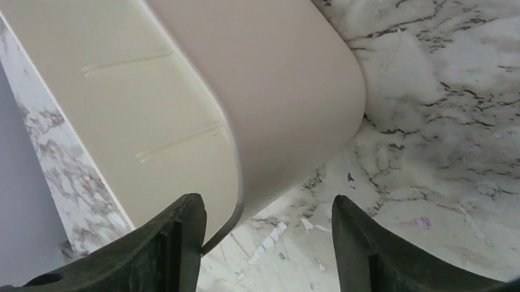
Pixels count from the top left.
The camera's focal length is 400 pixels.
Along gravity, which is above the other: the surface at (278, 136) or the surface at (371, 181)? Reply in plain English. The one that's higher is the surface at (278, 136).
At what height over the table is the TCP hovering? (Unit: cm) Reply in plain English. The tool tip's height over the table is 5.4 centimeters.
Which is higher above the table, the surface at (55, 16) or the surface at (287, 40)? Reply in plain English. Of the surface at (55, 16) and the surface at (287, 40), the surface at (55, 16) is higher.
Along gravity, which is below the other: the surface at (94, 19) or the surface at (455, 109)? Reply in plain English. The one that's lower is the surface at (455, 109).
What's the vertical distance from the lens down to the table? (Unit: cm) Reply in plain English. The lens's height over the table is 14.6 centimeters.
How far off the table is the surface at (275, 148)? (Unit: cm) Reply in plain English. Measured up from the table, the surface at (275, 148) is at 6.3 centimeters.
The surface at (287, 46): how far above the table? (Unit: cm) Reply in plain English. The surface at (287, 46) is 3.7 centimeters above the table.
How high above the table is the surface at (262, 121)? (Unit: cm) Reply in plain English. Relative to the table, the height of the surface at (262, 121) is 6.7 centimeters.
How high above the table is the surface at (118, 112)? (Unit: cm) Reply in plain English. The surface at (118, 112) is 5.9 centimeters above the table.
